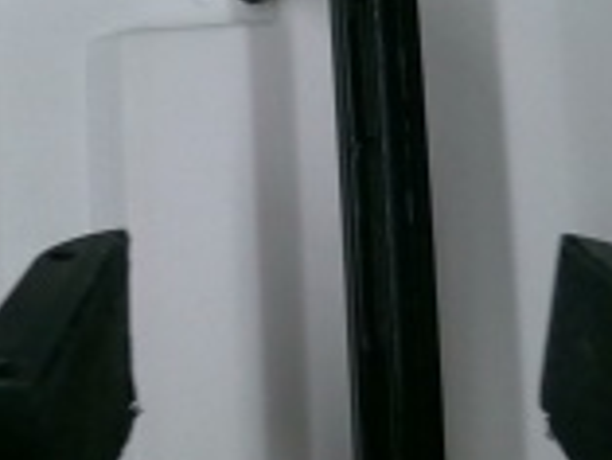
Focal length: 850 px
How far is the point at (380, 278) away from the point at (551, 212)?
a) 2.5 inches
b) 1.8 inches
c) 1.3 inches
b
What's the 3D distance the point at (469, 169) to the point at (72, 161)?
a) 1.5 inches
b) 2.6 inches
b
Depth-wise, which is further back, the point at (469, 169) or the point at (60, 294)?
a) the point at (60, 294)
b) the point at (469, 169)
b
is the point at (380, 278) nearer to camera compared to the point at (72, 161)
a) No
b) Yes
b
